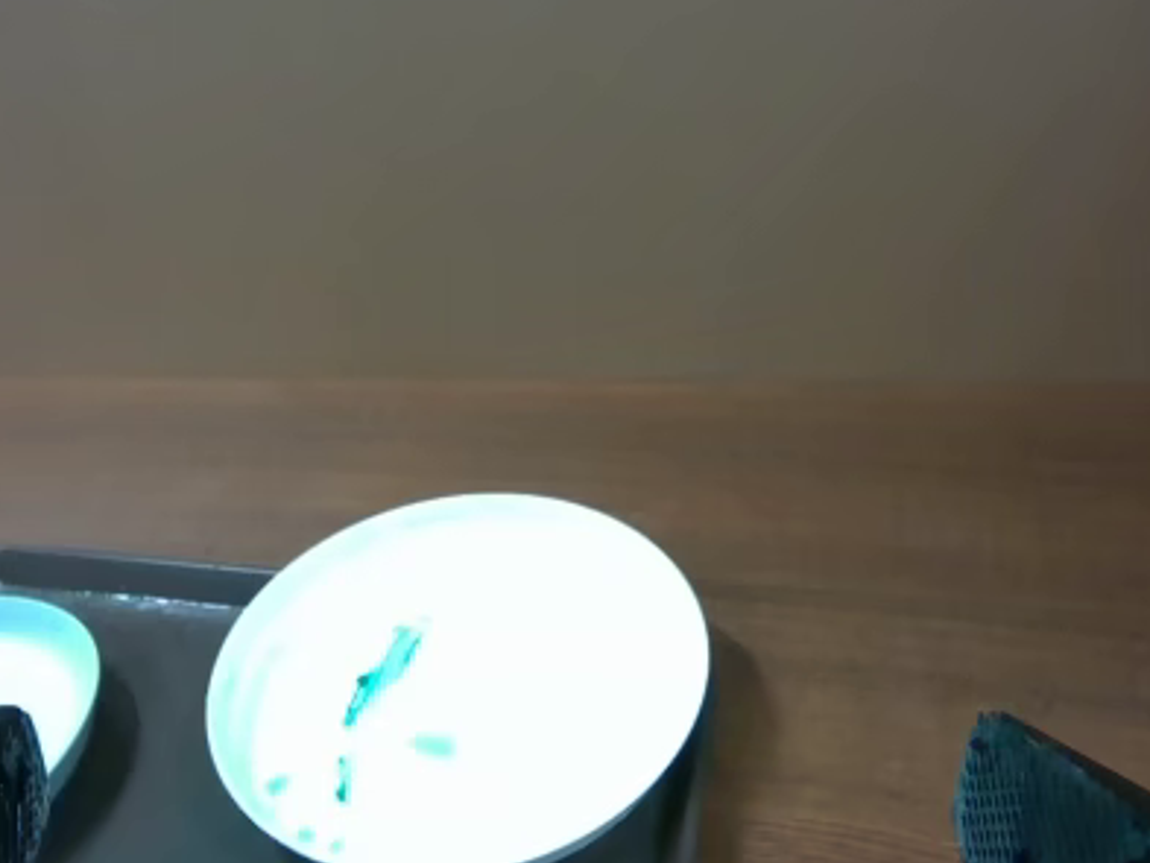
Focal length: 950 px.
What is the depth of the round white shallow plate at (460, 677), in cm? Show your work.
True span ≈ 17.9 cm
Opposite edges: (209, 690), (703, 690)
Span in pixels = 703 - 209 = 494 px
Distance = focal length × true span / span in pixels = 950 × 17.9 / 494 = 34.4 cm
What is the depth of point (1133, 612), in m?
0.377
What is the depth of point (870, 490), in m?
0.482
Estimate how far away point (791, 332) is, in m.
0.594
